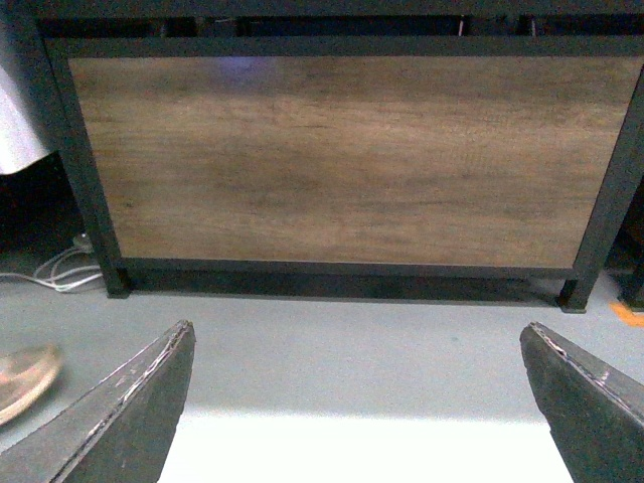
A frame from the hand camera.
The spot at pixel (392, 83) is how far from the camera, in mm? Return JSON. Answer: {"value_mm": 659}
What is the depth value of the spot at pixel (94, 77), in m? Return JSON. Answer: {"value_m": 0.679}
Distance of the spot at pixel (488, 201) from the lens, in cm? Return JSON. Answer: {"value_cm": 76.0}
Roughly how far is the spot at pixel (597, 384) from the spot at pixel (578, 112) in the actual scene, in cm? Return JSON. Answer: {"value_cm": 74.9}
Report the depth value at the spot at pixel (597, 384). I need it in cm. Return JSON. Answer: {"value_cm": 7.5}
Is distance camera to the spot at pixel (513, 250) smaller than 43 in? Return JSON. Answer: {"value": true}
